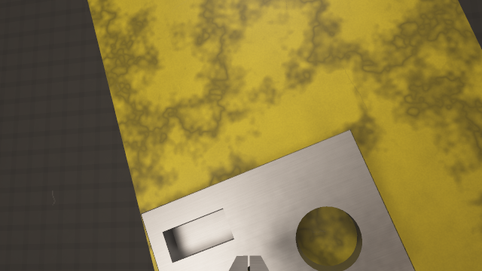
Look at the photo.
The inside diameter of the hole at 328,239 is 3.2 cm.
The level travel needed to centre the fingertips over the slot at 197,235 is 3.3 cm.
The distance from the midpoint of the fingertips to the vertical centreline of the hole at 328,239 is 3.6 cm.
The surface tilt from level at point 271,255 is 0 deg.
